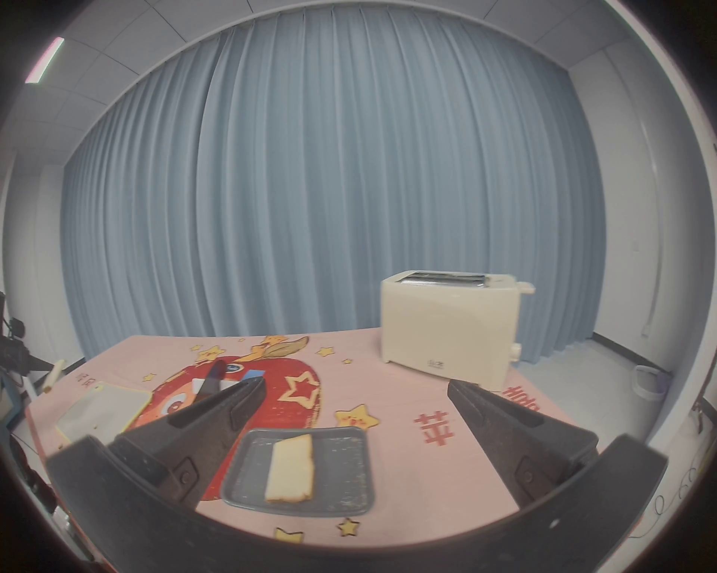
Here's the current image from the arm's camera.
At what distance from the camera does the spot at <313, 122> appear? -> about 81 cm
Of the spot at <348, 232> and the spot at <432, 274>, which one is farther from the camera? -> the spot at <348, 232>
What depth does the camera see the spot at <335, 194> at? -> about 89 cm
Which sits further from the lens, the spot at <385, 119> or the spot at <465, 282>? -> the spot at <385, 119>
